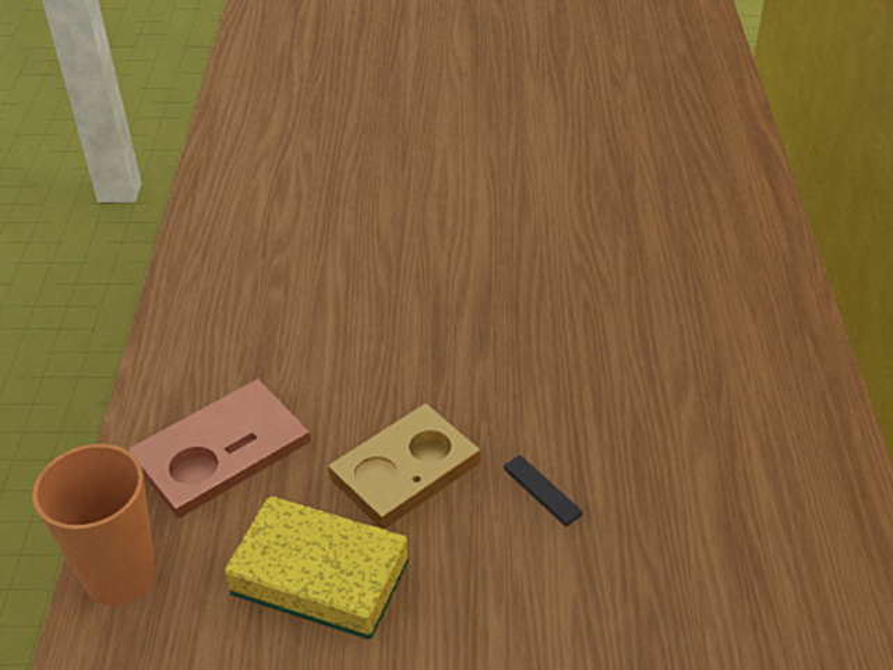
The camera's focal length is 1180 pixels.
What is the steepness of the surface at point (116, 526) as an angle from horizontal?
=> 85 degrees
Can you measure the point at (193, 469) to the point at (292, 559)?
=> 0.146 m
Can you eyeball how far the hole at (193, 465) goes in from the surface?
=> 0.012 m
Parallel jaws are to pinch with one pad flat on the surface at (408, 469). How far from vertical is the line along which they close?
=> 1 degree
